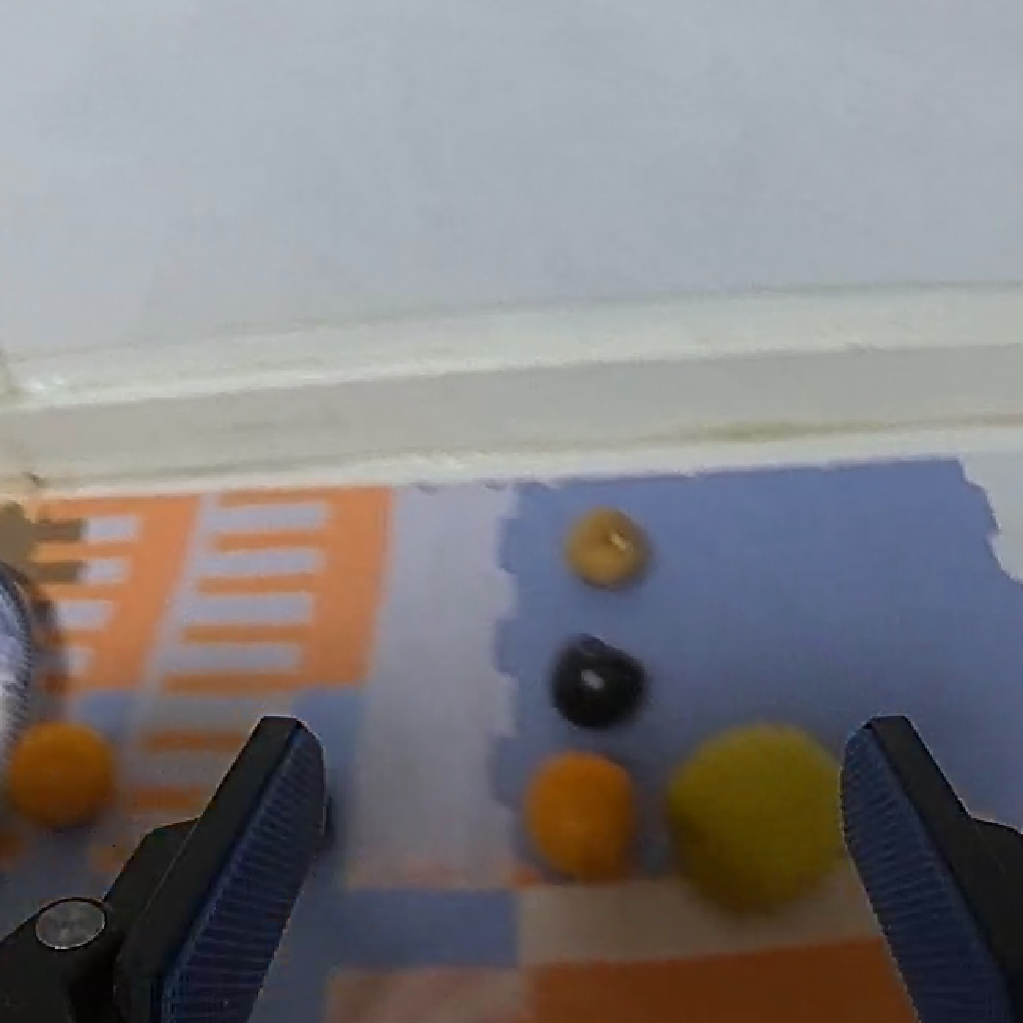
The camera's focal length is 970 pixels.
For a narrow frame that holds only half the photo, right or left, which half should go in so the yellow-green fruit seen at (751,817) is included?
right

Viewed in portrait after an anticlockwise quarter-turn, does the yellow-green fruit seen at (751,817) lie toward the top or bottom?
top

